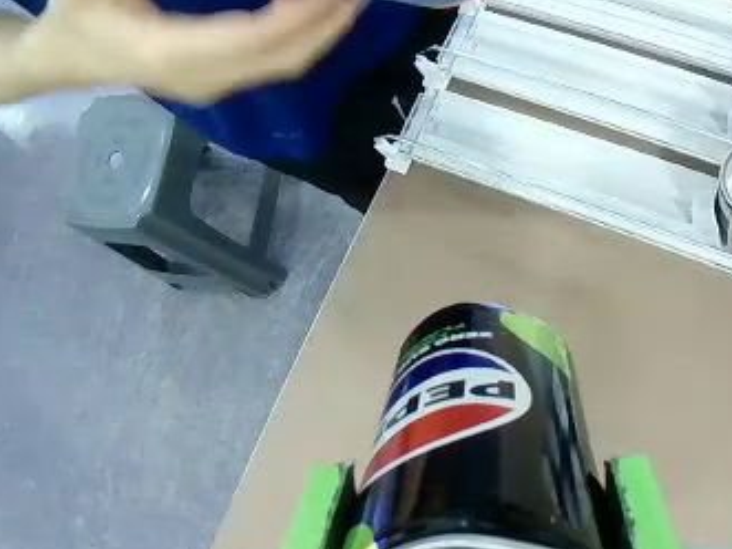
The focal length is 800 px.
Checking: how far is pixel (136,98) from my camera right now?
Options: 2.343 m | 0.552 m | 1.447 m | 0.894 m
1.447 m
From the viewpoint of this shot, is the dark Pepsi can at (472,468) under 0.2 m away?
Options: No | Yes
Yes
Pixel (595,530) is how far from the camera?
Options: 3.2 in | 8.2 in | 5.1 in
5.1 in
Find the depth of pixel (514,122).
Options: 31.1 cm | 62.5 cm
62.5 cm
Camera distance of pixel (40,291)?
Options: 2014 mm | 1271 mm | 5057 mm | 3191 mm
2014 mm
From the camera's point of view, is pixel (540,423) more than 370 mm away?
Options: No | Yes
No
